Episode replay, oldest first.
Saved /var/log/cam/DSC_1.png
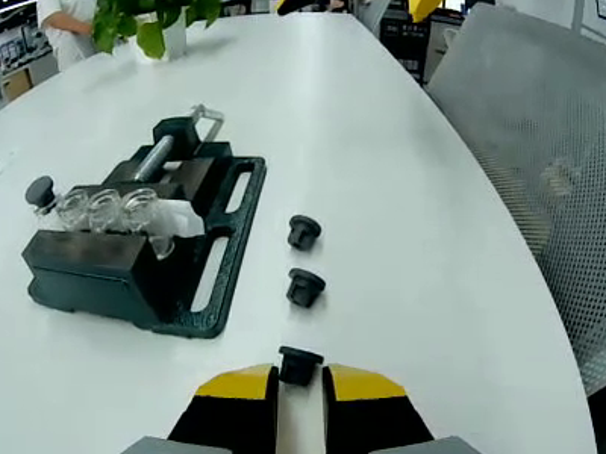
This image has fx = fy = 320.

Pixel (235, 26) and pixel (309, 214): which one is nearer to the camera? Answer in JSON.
{"value": "pixel (309, 214)"}
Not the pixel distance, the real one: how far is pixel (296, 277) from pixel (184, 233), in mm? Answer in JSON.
{"value_mm": 59}
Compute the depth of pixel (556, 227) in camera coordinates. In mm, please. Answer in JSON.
{"value_mm": 189}
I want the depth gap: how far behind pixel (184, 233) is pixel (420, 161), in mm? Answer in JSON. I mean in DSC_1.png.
{"value_mm": 111}
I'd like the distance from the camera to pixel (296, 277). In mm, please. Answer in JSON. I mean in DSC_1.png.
{"value_mm": 156}
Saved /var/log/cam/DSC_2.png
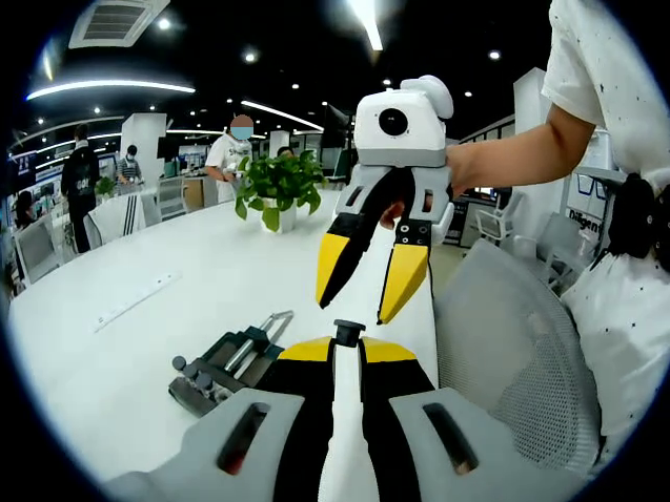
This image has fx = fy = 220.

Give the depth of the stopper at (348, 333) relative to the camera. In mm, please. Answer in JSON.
{"value_mm": 120}
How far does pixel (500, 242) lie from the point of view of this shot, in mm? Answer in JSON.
{"value_mm": 1866}
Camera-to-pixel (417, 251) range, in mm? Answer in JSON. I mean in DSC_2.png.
{"value_mm": 126}
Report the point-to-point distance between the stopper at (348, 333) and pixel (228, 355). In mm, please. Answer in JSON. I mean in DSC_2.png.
{"value_mm": 220}
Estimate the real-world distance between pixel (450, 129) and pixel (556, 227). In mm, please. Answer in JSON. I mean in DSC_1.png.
{"value_mm": 166}
